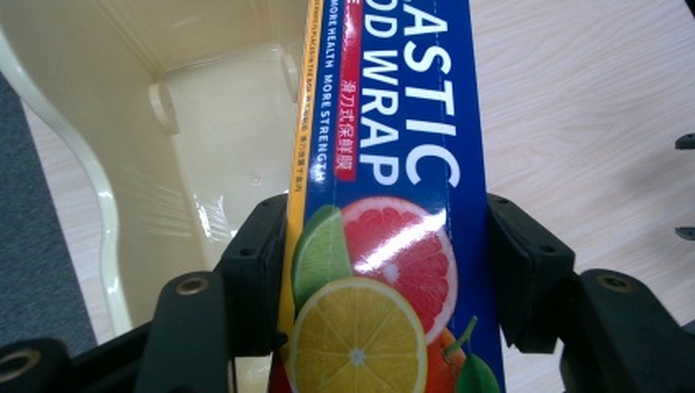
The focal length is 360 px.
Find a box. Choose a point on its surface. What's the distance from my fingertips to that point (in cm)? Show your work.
Where the fingertips would meet: pixel (377, 220), depth ≈ 11.4 cm
Box: pixel (387, 282), depth ≈ 8.2 cm
Ahead = object depth - fingertip depth = 8.2 - 11.4 = -3.2 cm
Right of the fingertips ≈ 0.0 cm
Down from the fingertips ≈ 1.2 cm
Total distance = √(ahead² + right² + down²) = √((-3.2)² + 0.0² + 1.2²) = 3.4 cm
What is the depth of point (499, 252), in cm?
8.5
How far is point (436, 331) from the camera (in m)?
0.080
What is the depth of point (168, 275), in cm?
25.7
